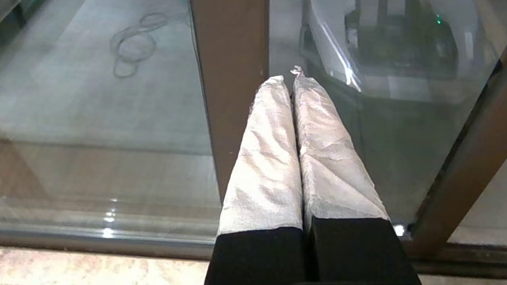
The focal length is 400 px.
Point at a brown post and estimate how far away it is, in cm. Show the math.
Pixel: (228, 8)
Edges: (195, 43), (268, 32)
Size in the image = sqrt((268 - 195)^2 + (43 - 32)^2) = 74 px
Actual size ≈ 8.8 cm
Distance = focal length * actual size / size in the image = 400 * 8.8 / 74 = 47.6 cm
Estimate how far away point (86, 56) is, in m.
0.57
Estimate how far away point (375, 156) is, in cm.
77.5
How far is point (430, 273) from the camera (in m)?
1.02
